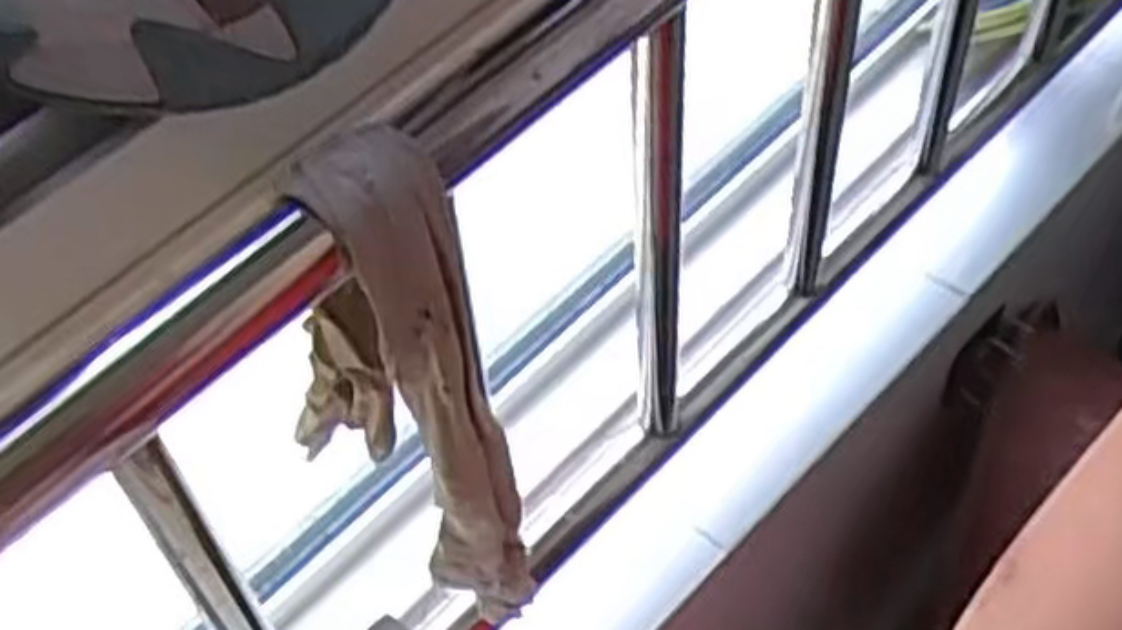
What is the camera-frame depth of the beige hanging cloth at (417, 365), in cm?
50.8
